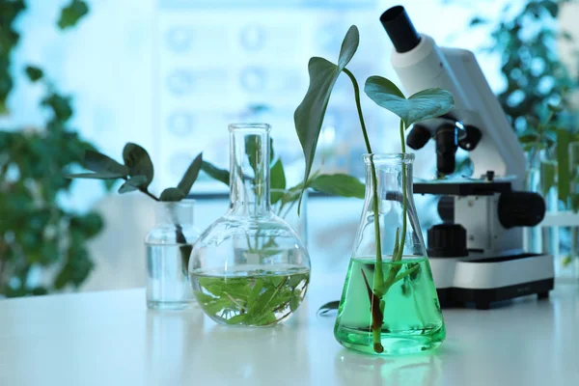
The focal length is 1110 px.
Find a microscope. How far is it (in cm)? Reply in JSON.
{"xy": [479, 200], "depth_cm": 125.0}
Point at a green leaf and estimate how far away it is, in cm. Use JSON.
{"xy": [320, 96], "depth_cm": 84.2}
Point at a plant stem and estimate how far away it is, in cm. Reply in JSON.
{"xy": [376, 231], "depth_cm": 91.6}
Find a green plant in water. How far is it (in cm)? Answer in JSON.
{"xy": [392, 104], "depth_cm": 83.2}
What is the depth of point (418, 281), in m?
0.918
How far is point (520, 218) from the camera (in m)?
1.237
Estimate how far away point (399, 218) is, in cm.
93.4
